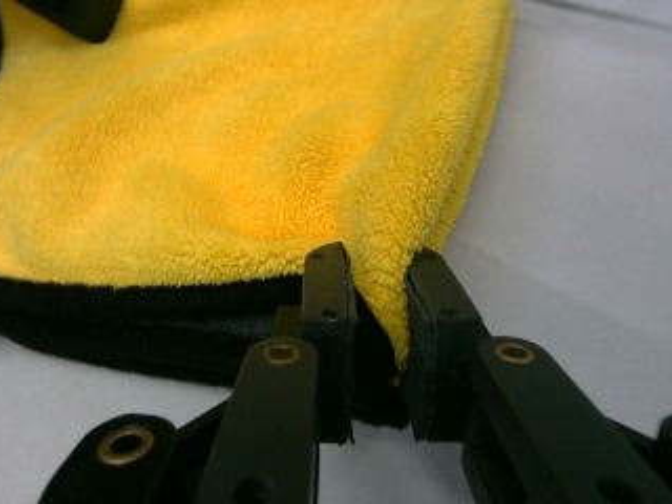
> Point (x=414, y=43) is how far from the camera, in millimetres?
152 mm.
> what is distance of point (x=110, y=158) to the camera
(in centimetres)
16.0 cm.
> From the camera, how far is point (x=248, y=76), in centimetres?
16.4 cm.
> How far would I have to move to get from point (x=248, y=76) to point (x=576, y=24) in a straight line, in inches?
4.8 in.
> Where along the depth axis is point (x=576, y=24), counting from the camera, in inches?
6.7 in.
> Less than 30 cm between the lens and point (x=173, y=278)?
Yes.
